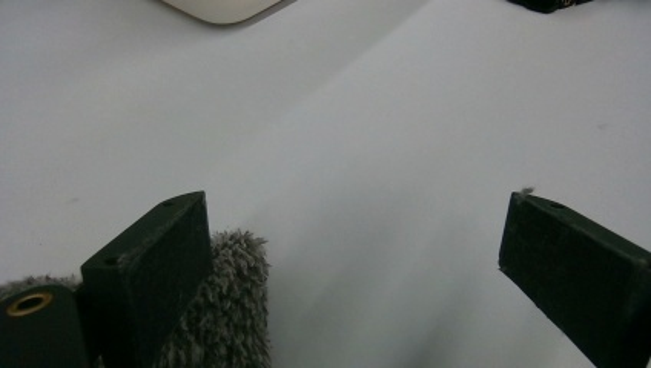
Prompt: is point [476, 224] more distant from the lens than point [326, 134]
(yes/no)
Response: no

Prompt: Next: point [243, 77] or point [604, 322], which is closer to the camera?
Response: point [604, 322]

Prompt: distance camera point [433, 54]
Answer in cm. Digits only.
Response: 22.9

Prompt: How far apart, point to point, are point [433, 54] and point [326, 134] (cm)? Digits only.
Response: 10.5

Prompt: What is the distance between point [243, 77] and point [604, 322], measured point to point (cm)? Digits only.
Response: 21.4

